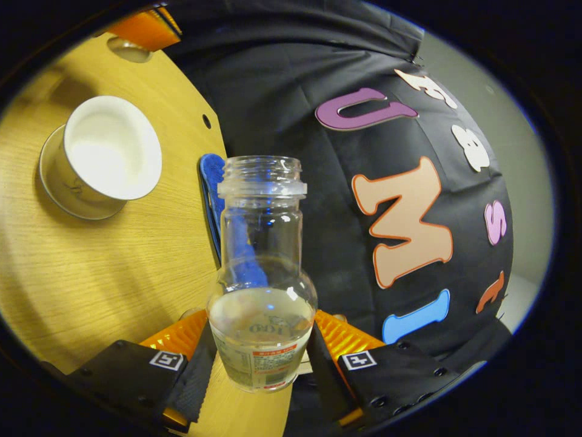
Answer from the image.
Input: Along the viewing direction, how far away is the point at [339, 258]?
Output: 20.4 inches
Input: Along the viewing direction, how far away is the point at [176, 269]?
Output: 7.9 inches
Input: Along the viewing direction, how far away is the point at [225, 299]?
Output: 3.4 inches
